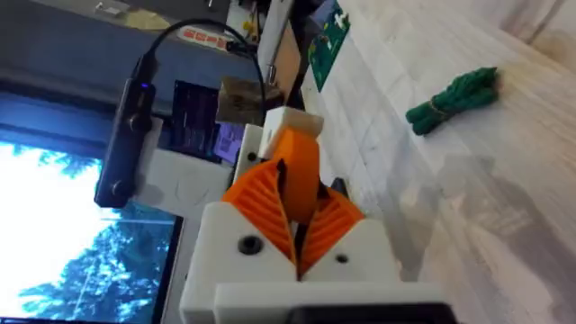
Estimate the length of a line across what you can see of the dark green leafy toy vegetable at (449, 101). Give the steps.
Physical size ≈ 9.2 cm
Opposite edges: (407, 122), (497, 79)
Size in pixels = √((497 - 407)² + (122 - 79)²) = 100 px
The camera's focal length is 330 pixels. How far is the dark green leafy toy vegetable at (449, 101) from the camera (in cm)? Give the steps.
Depth = focal length · physical size / size in pixels = 330 · 9.2 / 100 = 30.4 cm
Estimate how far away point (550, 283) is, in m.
0.209
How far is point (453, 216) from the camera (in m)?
0.297
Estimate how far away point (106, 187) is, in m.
0.306
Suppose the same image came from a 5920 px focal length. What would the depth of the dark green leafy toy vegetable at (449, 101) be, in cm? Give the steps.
Depth = focal length · physical size / size in pixels = 5920 · 9.2 / 100 = 544.6 cm
